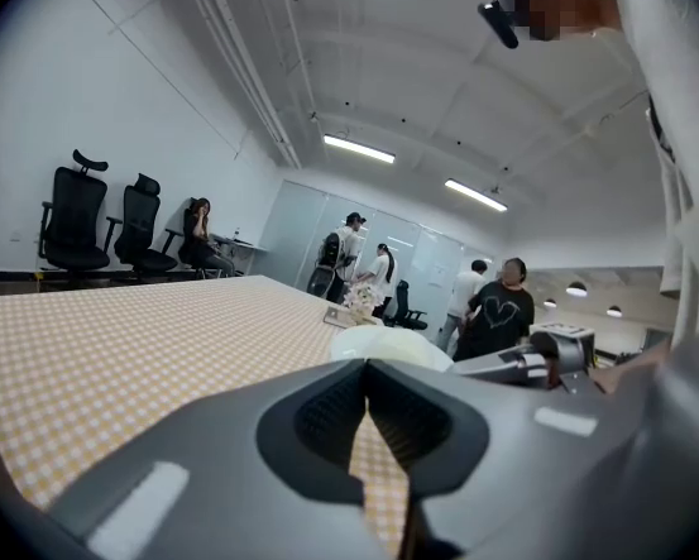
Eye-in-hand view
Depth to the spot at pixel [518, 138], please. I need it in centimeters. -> The depth is 178.8 cm.
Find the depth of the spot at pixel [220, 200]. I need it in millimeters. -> Depth: 2438 mm.
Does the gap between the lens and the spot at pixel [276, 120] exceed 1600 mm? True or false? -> true
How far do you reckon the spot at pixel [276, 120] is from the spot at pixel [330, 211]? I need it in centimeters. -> Around 188.4 cm, point to point.
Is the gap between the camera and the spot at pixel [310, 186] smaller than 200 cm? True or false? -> false
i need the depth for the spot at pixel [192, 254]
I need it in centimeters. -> About 193.9 cm from the camera.
